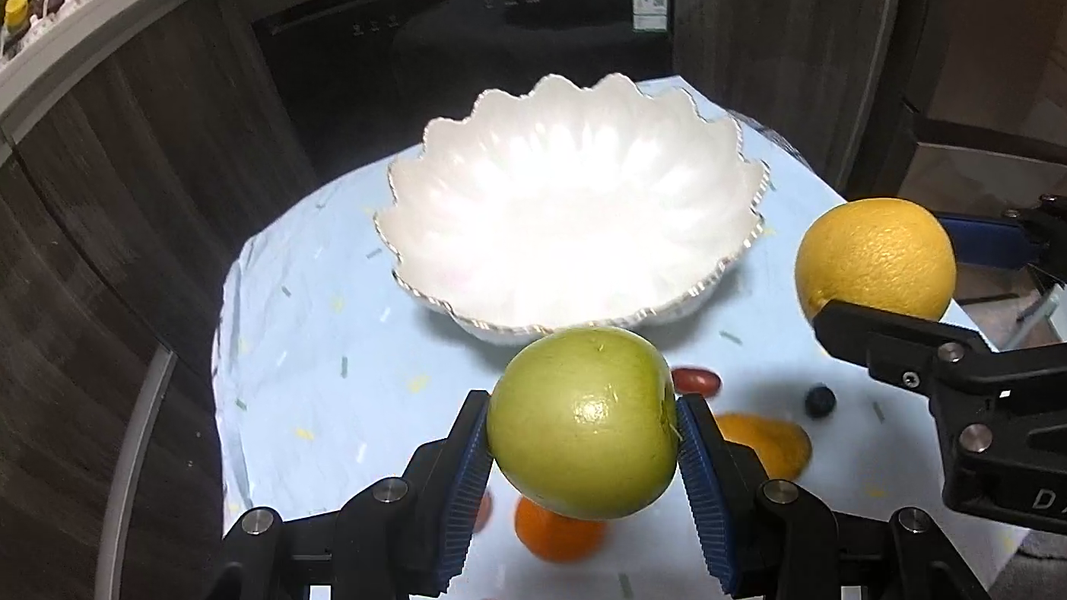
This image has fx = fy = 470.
A bar sliding in from the right side of the image would reach which one last, the blueberry or the green apple?

the green apple

A laser rangefinder at the camera fires one pulse that strikes both the blueberry and the green apple. Does the reflection off the blueberry come back earlier?

no

In the camera image, which one lacks the other on its right side: the blueberry or the green apple?

the blueberry

Which side edge, left or right, would the light blue cloth at (334, 373) leave the frame through if it took the shortest horizontal path out?

left

